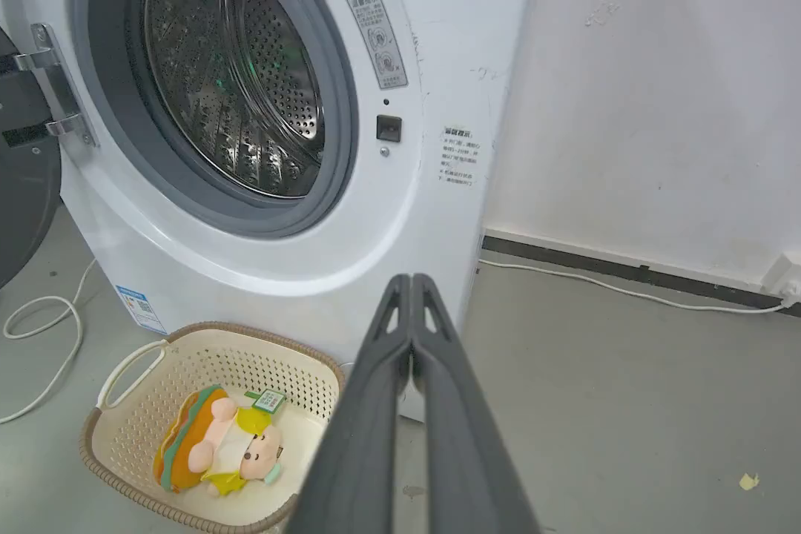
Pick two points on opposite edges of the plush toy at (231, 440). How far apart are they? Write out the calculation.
Real size ≈ 15.3 cm
Endpoints: (165, 436), (280, 444)
Size in pixels = √((280 - 165)² + (444 - 436)²) = 115 px
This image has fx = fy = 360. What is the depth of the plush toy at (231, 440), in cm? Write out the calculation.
Distance = focal length · real size / size in pixels = 360 · 15.3 / 115 = 47.9 cm
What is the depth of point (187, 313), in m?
0.599
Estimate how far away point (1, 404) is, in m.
0.588
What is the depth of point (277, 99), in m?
0.423
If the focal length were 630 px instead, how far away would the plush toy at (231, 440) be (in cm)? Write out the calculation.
Distance = focal length · real size / size in pixels = 630 · 15.3 / 115 = 83.8 cm
